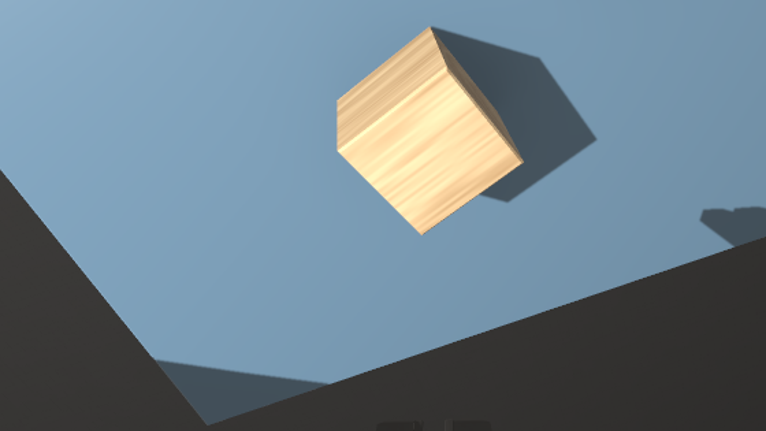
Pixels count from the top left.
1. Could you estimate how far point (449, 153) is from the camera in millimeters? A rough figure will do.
220
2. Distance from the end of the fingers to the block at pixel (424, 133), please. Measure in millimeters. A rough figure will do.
108
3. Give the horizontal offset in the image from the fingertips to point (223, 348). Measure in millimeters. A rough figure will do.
102 to the left
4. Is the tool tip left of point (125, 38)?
no
